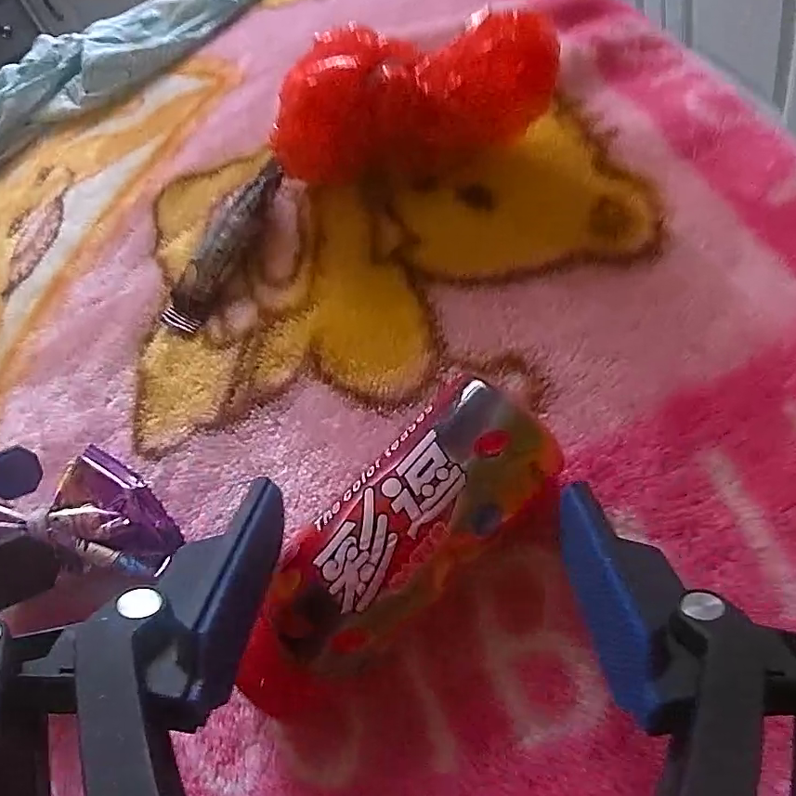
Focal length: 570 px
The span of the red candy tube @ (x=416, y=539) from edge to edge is 31 mm.
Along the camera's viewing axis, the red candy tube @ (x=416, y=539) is 115 mm out.
